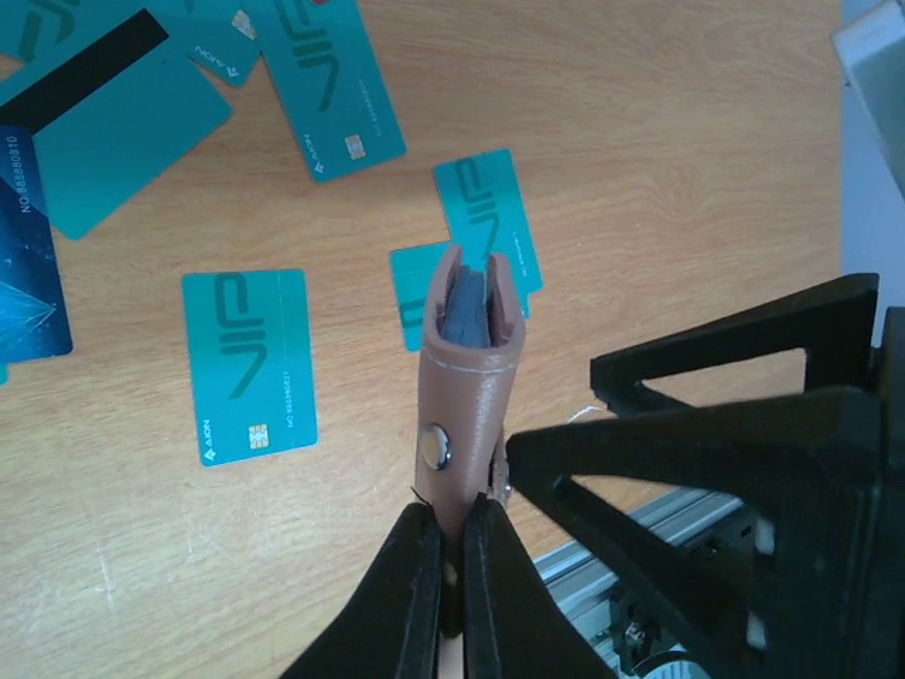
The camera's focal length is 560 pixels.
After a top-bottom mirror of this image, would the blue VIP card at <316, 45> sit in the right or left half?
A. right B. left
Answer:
B.
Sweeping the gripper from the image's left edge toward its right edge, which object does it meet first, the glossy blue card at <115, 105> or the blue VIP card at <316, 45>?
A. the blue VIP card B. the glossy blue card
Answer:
B.
